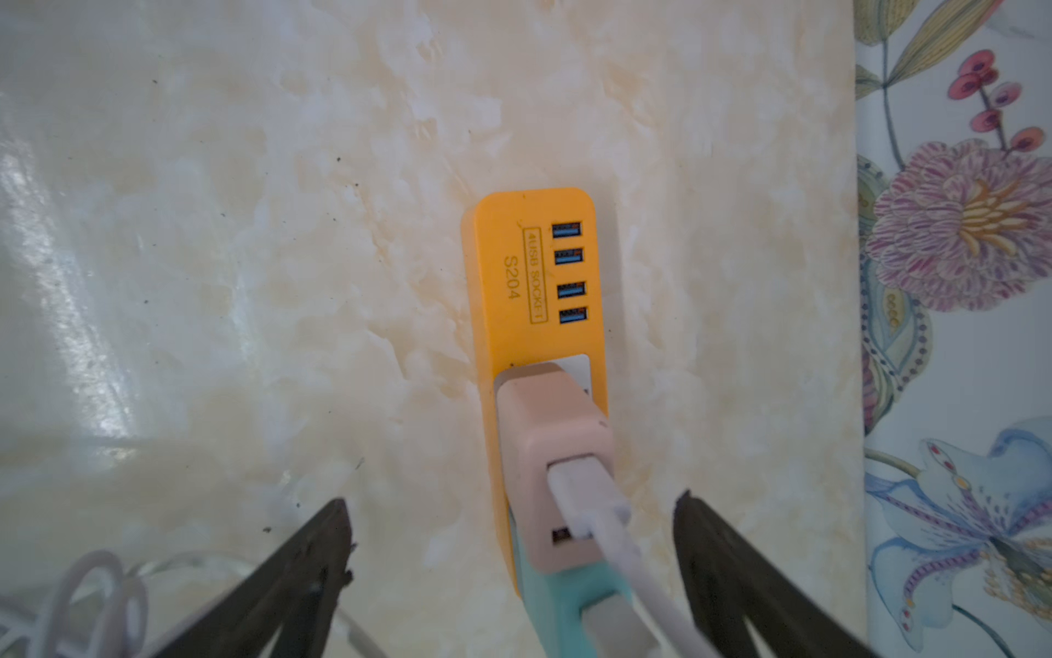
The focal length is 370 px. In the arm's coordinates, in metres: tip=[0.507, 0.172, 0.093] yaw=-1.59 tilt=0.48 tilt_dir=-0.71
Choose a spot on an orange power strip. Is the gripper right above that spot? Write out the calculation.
Orange power strip: at (529, 273)
Going straight down, the gripper lands at: (462, 417)
Error right in the image ≈ 0.020 m
Error up in the image ≈ 0.060 m
Image right, in the arm's axes = (cos(yaw), sin(yaw)) = (cos(-1.59), sin(-1.59)) = (-0.019, -1.000)
Image up, in the arm's axes = (-sin(yaw), cos(yaw)) = (1.000, -0.019)
Move = error right * image right + error up * image up = 0.020 * (-0.019, -1.000) + 0.060 * (1.000, -0.019) = (0.060, -0.021) m
Goal = tip + move = (0.507, 0.172) + (0.060, -0.021) = (0.567, 0.151) m
Length of the move = sqrt(0.060^2 + (-0.021)^2) = 0.064 m
Lined up (within 0.02 m)? 0.064 >= 0.02, so no
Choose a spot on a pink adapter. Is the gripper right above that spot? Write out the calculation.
Pink adapter: at (555, 432)
Going straight down, the gripper lands at: (462, 417)
Error right in the image ≈ 0.012 m
Error up in the image ≈ 0.020 m (measured parallel to the ground, though from here the point appears below the landing spot)
Image right, in the arm's axes = (cos(yaw), sin(yaw)) = (cos(-1.59), sin(-1.59)) = (-0.019, -1.000)
Image up, in the arm's axes = (-sin(yaw), cos(yaw)) = (1.000, -0.019)
Move = error right * image right + error up * image up = 0.012 * (-0.019, -1.000) + 0.020 * (1.000, -0.019) = (0.020, -0.012) m
Goal = tip + move = (0.507, 0.172) + (0.020, -0.012) = (0.527, 0.160) m
Length of the move = sqrt(0.020^2 + (-0.012)^2) = 0.023 m
Lined up (within 0.02 m)? 0.023 >= 0.02, so no
